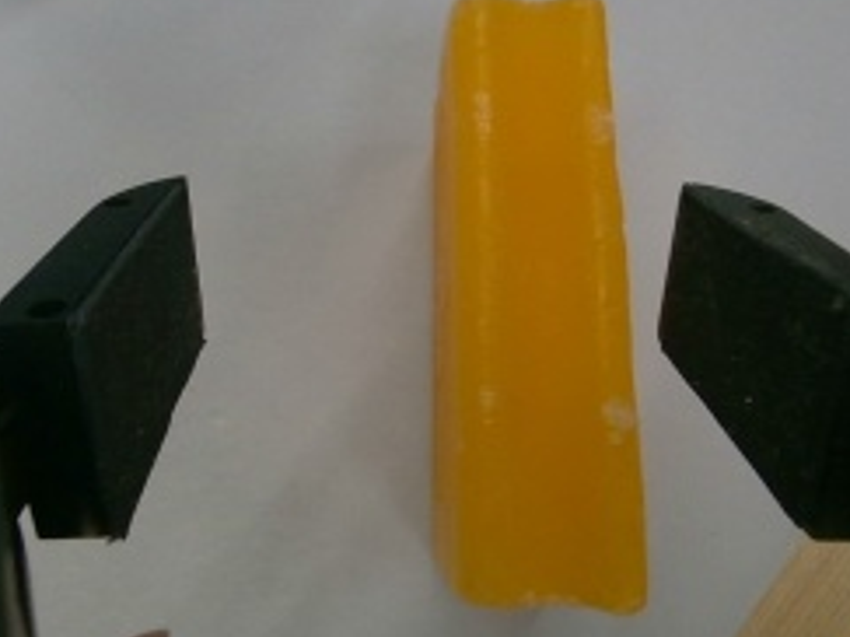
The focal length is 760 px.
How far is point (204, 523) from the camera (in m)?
0.18
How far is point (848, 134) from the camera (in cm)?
21.1
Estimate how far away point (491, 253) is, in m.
0.14
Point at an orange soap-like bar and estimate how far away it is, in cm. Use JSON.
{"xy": [536, 484], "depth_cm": 12.3}
